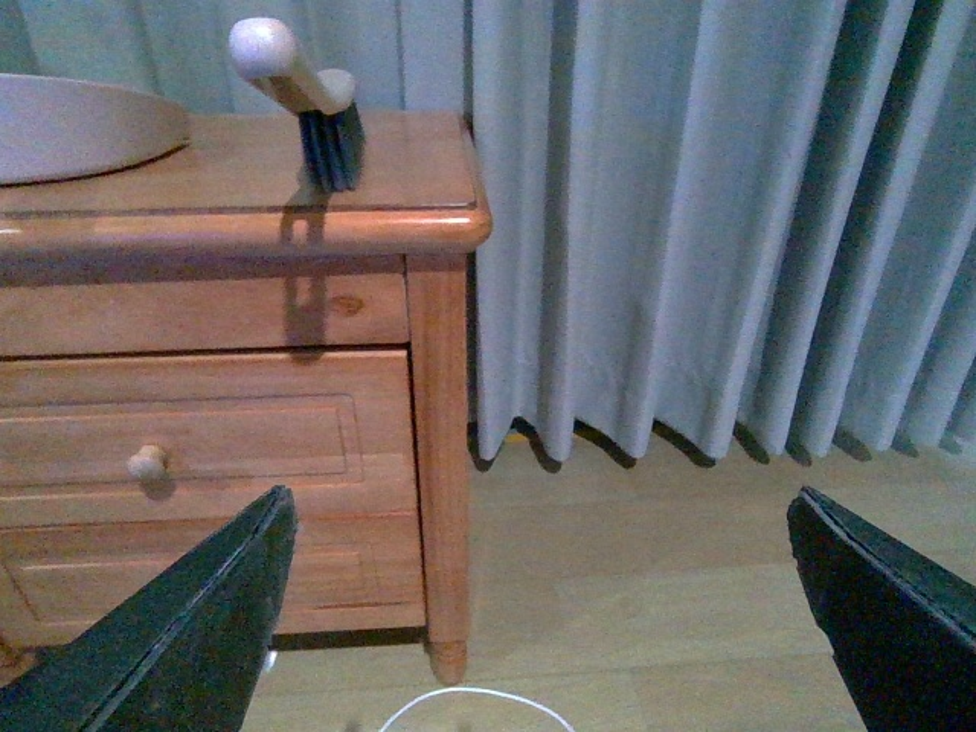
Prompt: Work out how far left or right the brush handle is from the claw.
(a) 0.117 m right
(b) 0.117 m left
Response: b

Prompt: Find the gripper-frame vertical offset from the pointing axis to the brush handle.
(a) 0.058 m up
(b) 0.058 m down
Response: a

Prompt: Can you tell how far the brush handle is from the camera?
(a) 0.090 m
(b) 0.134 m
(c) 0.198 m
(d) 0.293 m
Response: d

